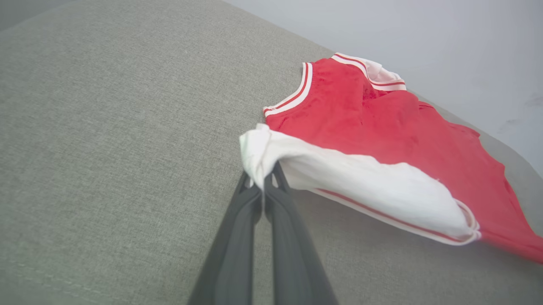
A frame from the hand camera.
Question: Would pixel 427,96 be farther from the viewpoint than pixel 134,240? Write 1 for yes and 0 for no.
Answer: 1

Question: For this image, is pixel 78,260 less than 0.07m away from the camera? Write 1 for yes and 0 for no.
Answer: 0

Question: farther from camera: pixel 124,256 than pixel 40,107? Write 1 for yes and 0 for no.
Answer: 0

